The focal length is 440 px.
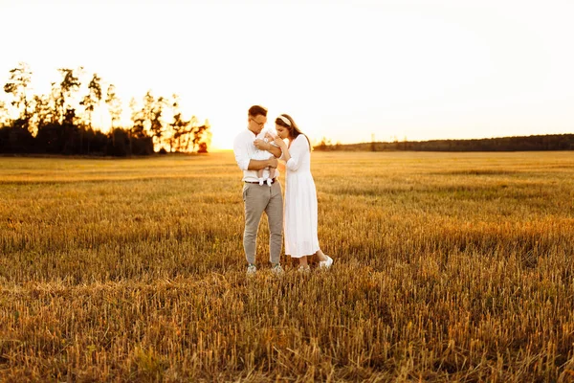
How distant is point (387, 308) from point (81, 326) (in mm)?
3431

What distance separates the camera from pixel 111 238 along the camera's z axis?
981cm

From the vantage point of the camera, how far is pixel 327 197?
17.4 metres

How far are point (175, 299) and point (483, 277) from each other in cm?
424

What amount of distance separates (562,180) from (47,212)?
25.4 meters

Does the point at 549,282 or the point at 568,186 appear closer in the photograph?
the point at 549,282

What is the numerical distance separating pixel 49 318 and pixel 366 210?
33.2 feet

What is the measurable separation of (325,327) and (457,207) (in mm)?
11659

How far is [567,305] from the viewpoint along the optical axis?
508 cm

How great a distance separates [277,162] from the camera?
21.6 ft

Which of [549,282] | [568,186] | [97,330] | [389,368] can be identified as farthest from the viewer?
[568,186]

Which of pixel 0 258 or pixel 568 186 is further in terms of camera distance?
pixel 568 186

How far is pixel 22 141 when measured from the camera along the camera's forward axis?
70188 millimetres

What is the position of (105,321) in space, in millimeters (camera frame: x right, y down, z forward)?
(-2006, 1434, 4887)

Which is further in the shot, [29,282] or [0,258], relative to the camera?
[0,258]

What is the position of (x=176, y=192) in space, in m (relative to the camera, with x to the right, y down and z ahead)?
(-5.14, 0.07, 20.53)

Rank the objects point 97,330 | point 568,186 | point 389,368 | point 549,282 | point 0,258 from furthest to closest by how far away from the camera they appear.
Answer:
point 568,186 → point 0,258 → point 549,282 → point 97,330 → point 389,368

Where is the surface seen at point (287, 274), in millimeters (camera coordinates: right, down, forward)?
(7, 1208, 6445)

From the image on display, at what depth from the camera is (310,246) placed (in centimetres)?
677

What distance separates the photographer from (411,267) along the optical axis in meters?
7.05

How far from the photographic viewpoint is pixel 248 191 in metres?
6.67

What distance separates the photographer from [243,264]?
763 centimetres

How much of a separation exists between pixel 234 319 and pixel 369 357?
1596mm
